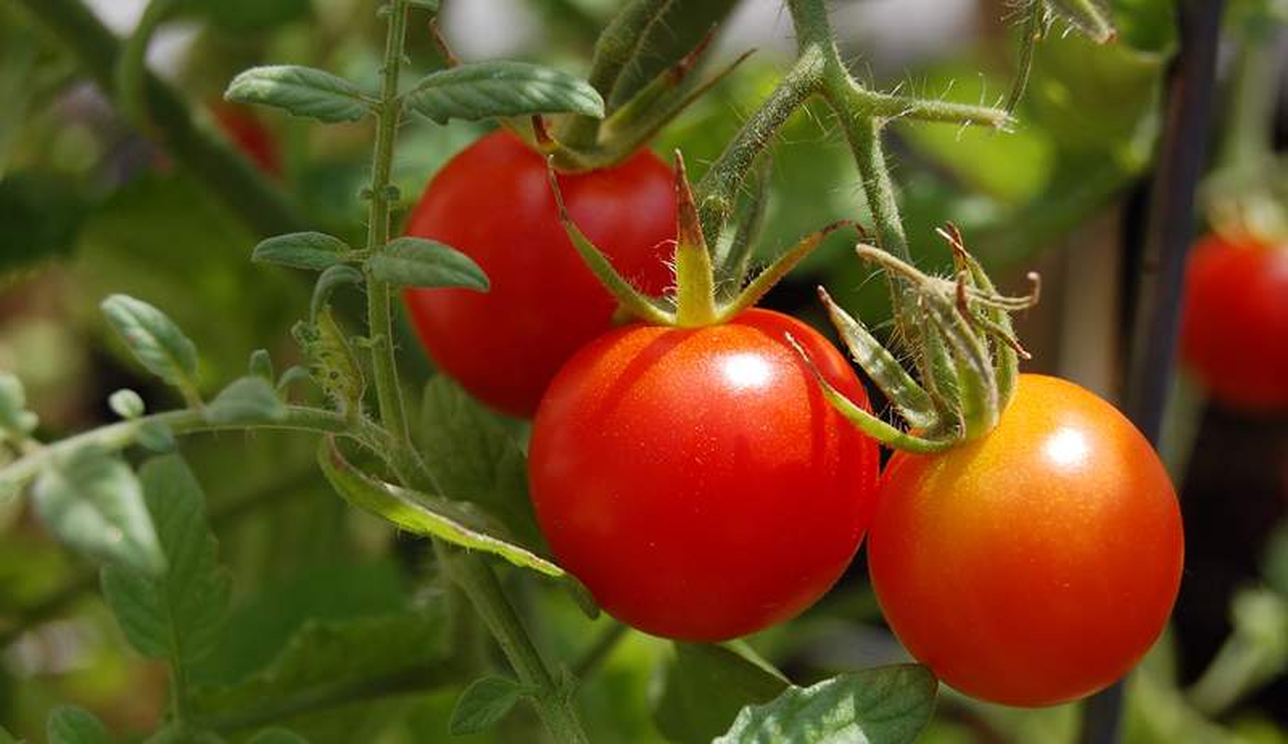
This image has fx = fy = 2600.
### How wide does the hand have to open to take the red tomato at x=702, y=474? Use a full sentence.
To grasp the red tomato at x=702, y=474, the gripper must open about 0.032 m.

### distance camera the tomato cluster at x=775, y=462
Use a full sentence.
The tomato cluster at x=775, y=462 is at a depth of 0.236 m.

### What's the physical length of the tomato cluster at x=775, y=462? Use a full sentence.
Along its longest axis, the tomato cluster at x=775, y=462 measures 0.077 m.

### Please report the distance between the lens and the red tomato at x=702, y=474. Use a full sentence.
The red tomato at x=702, y=474 is at a depth of 0.234 m.

### Camera-to-tomato calyx at x=689, y=266 range? Use a full sentence.
The estimated depth of the tomato calyx at x=689, y=266 from the camera is 0.241 m.

